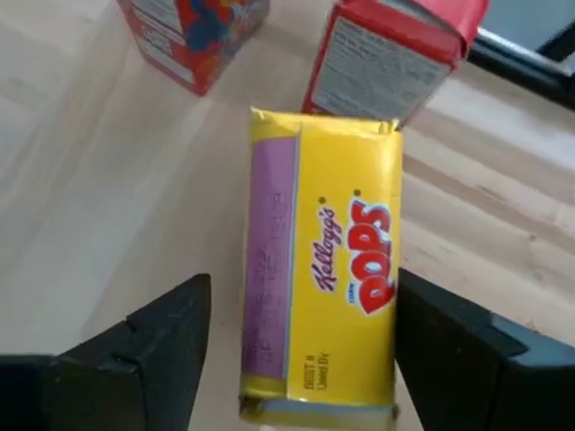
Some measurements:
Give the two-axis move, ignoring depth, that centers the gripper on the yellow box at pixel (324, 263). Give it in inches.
0.1 inches right, 0.6 inches up.
